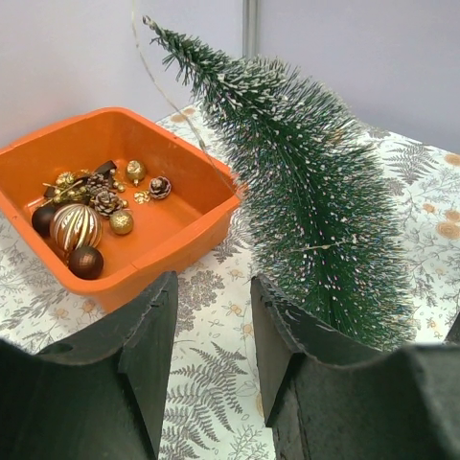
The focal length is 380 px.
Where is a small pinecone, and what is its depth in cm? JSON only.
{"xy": [106, 201], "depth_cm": 61.1}
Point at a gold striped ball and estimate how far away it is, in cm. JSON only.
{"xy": [77, 222], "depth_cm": 54.0}
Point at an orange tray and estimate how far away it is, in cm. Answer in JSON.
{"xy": [47, 152], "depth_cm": 65.6}
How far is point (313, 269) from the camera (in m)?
0.238
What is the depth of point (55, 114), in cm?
68.7
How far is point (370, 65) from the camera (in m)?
0.802
